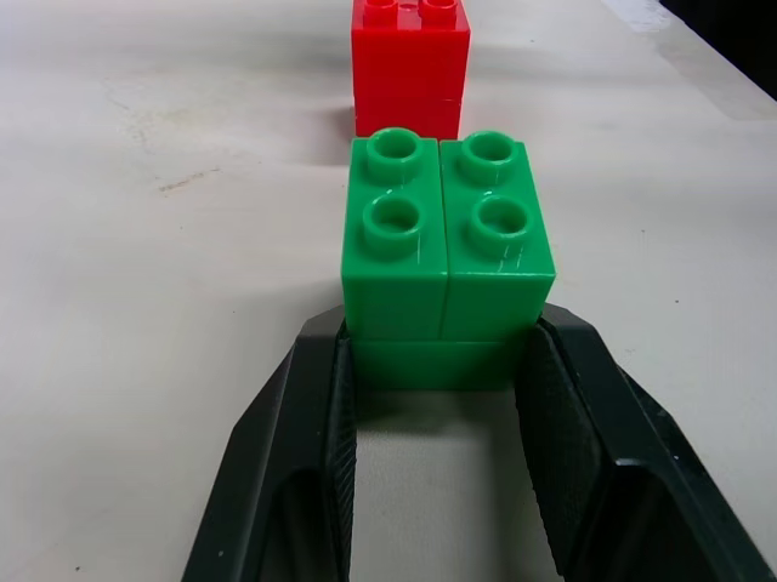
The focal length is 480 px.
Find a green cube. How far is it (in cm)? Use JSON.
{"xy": [395, 257], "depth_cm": 7.6}
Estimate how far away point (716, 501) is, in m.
0.06
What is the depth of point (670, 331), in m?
0.11
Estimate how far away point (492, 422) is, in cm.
9.0
